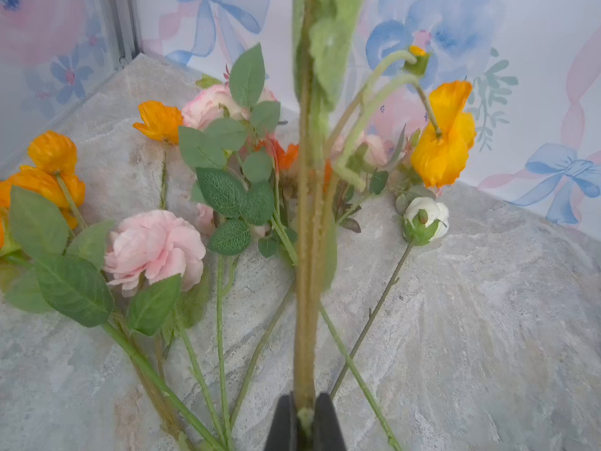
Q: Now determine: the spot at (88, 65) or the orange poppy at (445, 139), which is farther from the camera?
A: the spot at (88, 65)
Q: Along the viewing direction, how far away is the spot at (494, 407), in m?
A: 0.292 m
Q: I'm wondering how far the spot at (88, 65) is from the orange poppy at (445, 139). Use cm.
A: 46.7 cm
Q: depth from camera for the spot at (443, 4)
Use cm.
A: 35.9 cm
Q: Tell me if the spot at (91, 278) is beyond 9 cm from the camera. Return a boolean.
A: true
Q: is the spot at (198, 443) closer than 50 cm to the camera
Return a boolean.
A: true
